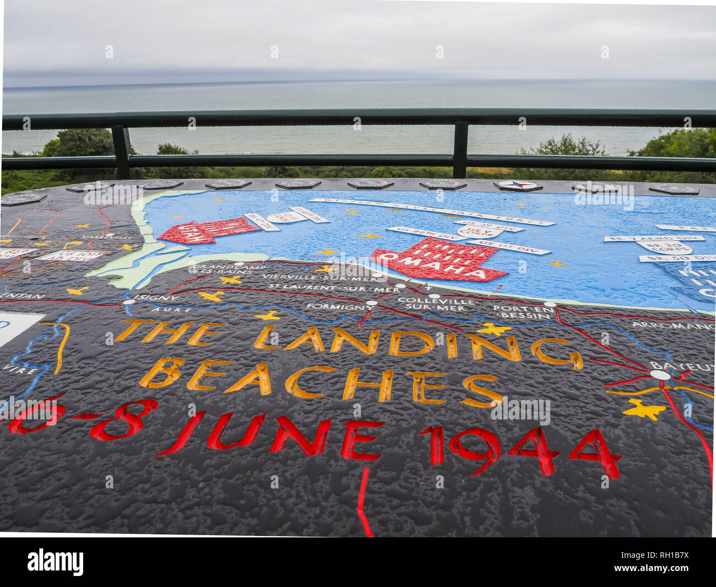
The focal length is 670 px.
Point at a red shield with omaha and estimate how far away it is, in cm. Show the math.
Location: (440, 260)
Edges: (370, 257), (508, 272)
Span in the image = sqrt((508 - 370)^2 + (272 - 257)^2) = 139 px
Physical span ≈ 24.6 cm
Depth = focal length * physical span / span in the image = 670 * 24.6 / 139 = 118.6 cm
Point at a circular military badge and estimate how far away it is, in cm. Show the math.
Location: (298, 183)
Edges: (276, 184), (320, 183)
Span in the image = sqrt((320 - 276)^2 + (184 - 183)^2) = 44 px
Physical span ≈ 11.6 cm
Depth = focal length * physical span / span in the image = 670 * 11.6 / 44 = 176.6 cm
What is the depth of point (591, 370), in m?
0.88
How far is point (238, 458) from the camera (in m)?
0.76
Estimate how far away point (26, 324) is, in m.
0.98
